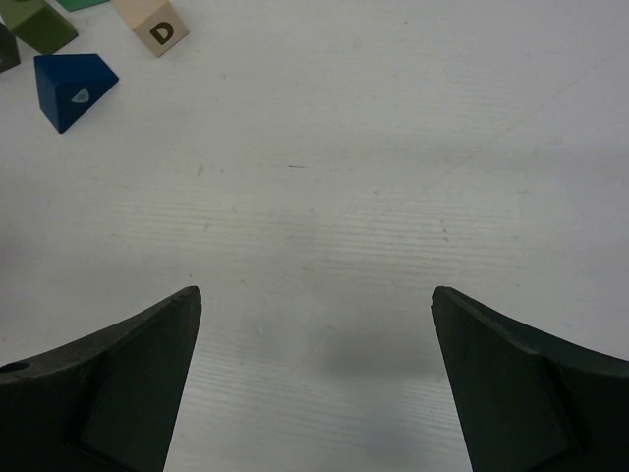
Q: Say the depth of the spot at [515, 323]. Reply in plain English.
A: The camera depth at the spot at [515, 323] is 10.4cm.
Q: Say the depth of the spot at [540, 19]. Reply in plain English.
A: The camera depth at the spot at [540, 19] is 22.4cm.
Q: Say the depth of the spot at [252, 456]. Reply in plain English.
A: The camera depth at the spot at [252, 456] is 21.5cm.
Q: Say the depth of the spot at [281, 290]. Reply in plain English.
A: The camera depth at the spot at [281, 290] is 22.7cm.
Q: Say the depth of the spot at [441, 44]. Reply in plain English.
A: The camera depth at the spot at [441, 44] is 23.2cm.
